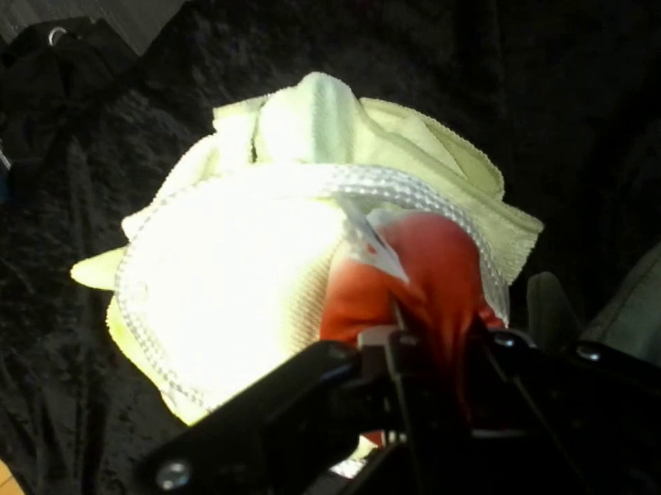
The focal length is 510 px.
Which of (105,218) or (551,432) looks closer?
(551,432)

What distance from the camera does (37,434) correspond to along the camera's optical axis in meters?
0.37

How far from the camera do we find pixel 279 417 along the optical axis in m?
0.10

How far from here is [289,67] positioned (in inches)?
10.85

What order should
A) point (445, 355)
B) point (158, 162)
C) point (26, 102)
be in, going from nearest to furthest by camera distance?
point (445, 355)
point (158, 162)
point (26, 102)

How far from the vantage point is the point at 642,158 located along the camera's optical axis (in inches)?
9.63

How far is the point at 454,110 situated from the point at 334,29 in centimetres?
7.6

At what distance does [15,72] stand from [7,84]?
0.04 m

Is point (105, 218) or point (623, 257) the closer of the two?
point (623, 257)

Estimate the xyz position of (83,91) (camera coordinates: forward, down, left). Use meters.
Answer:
(1.229, -0.376, 0.595)

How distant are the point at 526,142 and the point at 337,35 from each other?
0.11 m

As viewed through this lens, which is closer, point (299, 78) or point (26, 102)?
point (299, 78)

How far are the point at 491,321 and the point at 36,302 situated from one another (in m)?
0.32

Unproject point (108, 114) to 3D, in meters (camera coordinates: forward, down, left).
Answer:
(0.308, -0.081, 0.134)

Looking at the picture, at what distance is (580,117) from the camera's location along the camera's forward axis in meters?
0.25

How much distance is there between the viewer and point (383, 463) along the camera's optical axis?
8.8 cm

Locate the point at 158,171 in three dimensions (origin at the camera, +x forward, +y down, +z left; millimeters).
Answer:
(306, -46, 103)

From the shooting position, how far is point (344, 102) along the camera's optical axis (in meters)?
0.22

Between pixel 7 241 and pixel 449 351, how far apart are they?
0.33 m

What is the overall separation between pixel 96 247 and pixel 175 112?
4.10 inches

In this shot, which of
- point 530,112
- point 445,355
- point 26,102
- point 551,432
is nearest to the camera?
point 551,432

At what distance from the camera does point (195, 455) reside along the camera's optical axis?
0.286ft

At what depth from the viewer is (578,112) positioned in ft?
0.81
